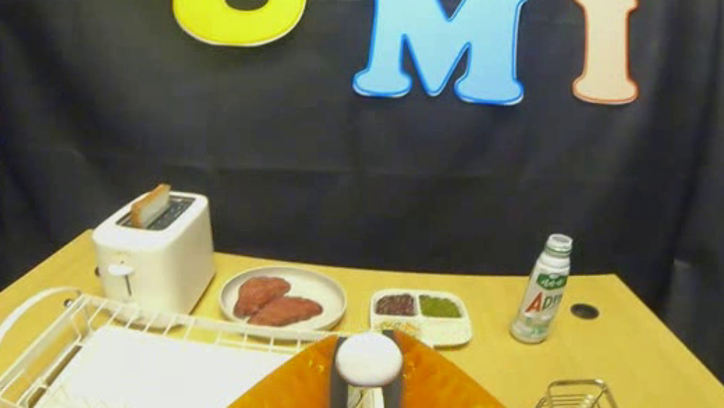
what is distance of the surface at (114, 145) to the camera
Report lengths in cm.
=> Around 82.3 cm.
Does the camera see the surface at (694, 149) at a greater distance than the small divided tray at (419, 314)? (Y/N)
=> Y
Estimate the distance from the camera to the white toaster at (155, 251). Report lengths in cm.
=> Maybe 52.4 cm.
